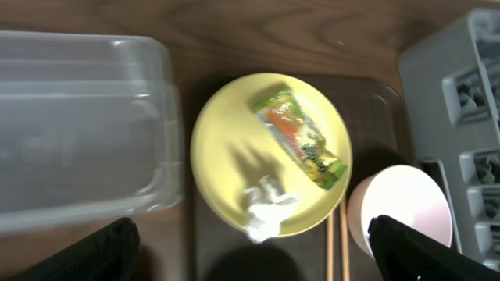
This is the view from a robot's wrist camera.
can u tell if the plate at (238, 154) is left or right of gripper left
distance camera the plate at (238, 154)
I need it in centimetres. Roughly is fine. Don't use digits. twenty-nine centimetres
